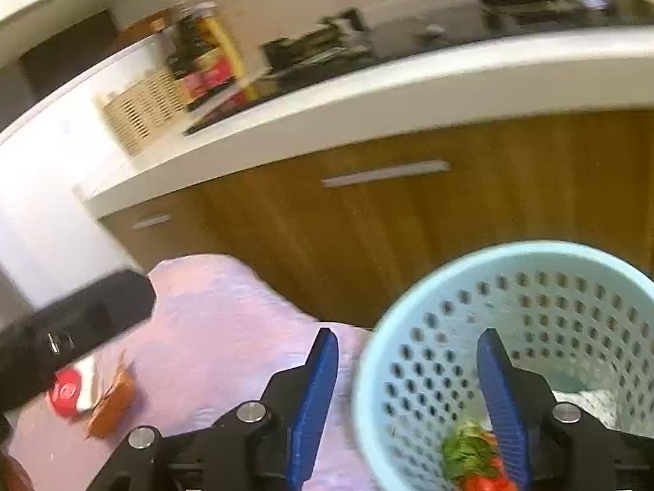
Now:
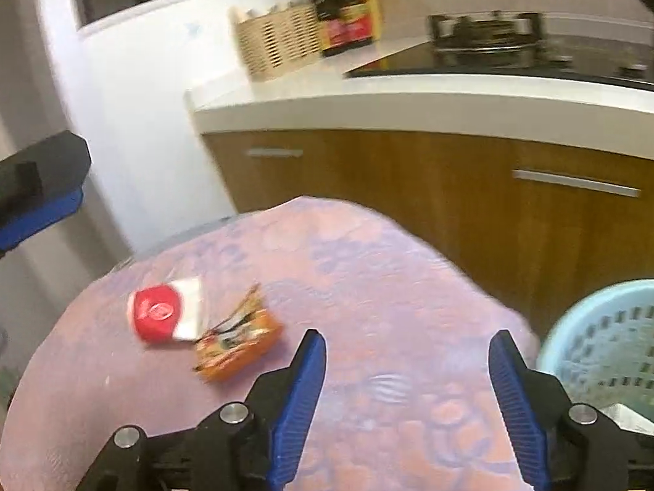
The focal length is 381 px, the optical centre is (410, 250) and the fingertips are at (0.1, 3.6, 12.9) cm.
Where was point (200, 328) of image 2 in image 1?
[95, 397]
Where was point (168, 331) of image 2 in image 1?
[73, 406]
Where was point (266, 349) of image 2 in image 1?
[125, 406]
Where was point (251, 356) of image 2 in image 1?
[115, 414]
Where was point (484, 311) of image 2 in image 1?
[279, 335]
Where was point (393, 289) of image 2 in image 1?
[214, 330]
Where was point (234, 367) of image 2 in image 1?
[108, 425]
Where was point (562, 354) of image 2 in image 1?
[393, 352]
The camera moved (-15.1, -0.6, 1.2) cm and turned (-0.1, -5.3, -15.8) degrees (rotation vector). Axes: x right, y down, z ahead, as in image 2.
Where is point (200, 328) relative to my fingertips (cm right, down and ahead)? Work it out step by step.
In image 1: (95, 397)
Lens distortion: too large to triangulate
Depth ≈ 29.8 cm
Right of the camera ≈ -18.7 cm
Down from the camera ≈ 7.0 cm
From the fingertips = (right, down, depth) − fingertips = (-18.7, 7.0, 29.8) − (0.1, 3.6, 12.9) = (-18.8, 3.4, 16.9) cm
Between the fingers? no
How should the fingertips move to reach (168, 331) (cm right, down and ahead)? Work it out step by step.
In image 1: (73, 406)
Lens distortion: too large to triangulate
Depth ≈ 27.9 cm
Right of the camera ≈ -21.2 cm
Down from the camera ≈ 7.2 cm
From the fingertips = (right, down, depth) − fingertips = (-21.2, 7.2, 27.9) − (0.1, 3.6, 12.9) = (-21.3, 3.6, 15.0) cm
Between the fingers? no
